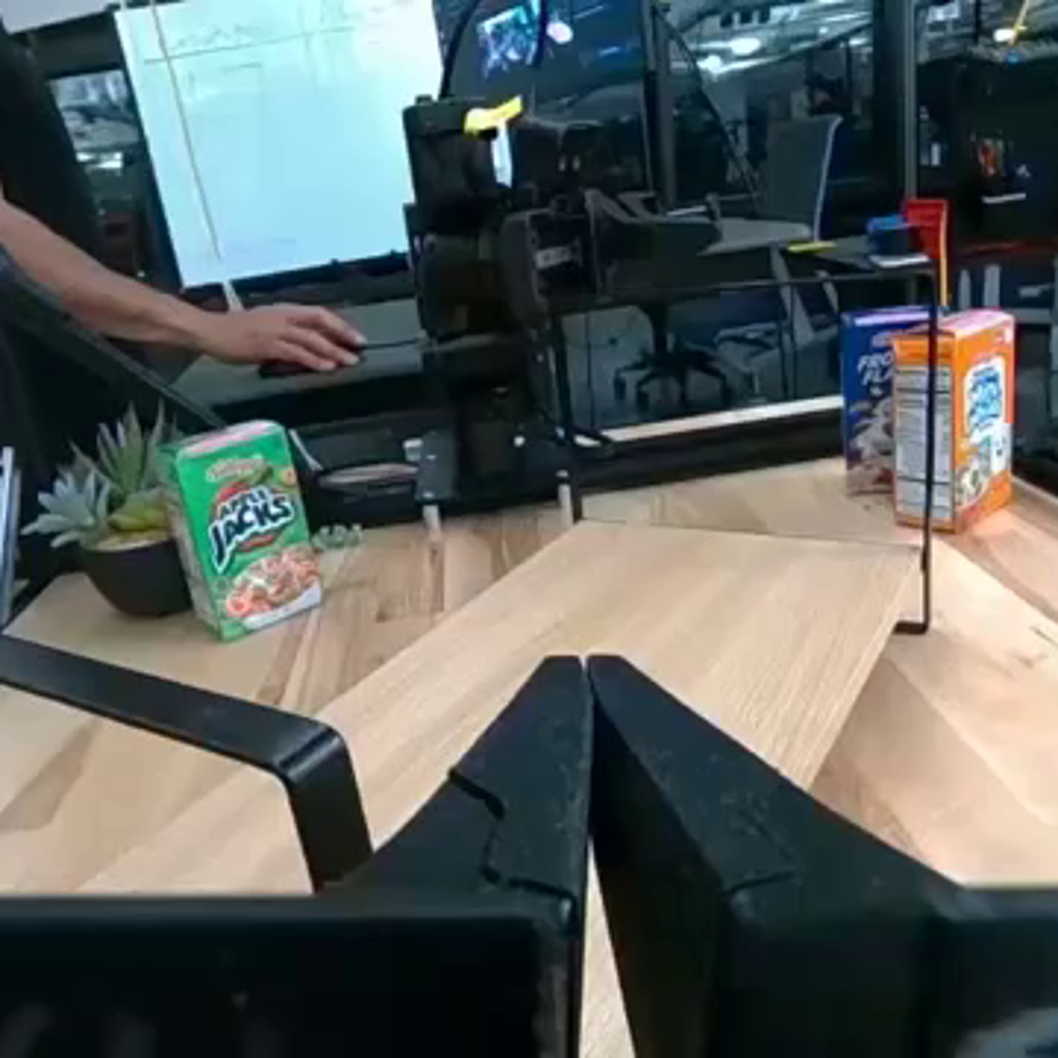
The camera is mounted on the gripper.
> Need depth of the green cereal box at pixel (239,524) from the camera.
59.3 centimeters
> What does the green cereal box at pixel (239,524) measure across?
8.0 centimeters
> What is the longest measurement of the green cereal box at pixel (239,524)?
12.8 centimeters
> What distance separates the orange box at pixel (977,333) from the blue box at pixel (868,327)?
8.8 centimeters
